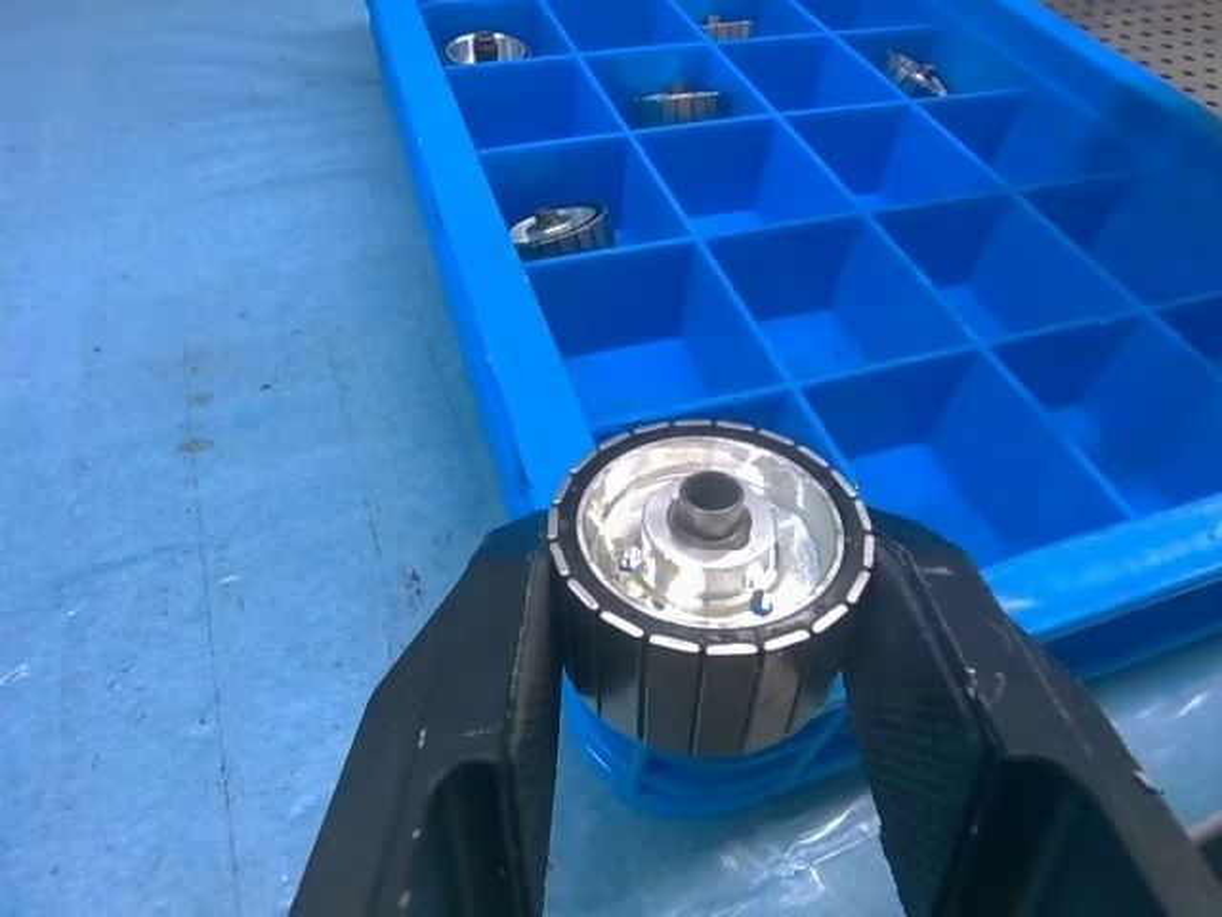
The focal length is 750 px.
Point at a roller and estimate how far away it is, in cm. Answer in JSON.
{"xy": [707, 554], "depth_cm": 8.0}
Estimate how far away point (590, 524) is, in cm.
8.5
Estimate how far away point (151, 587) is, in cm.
17.3
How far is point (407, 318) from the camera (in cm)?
23.4
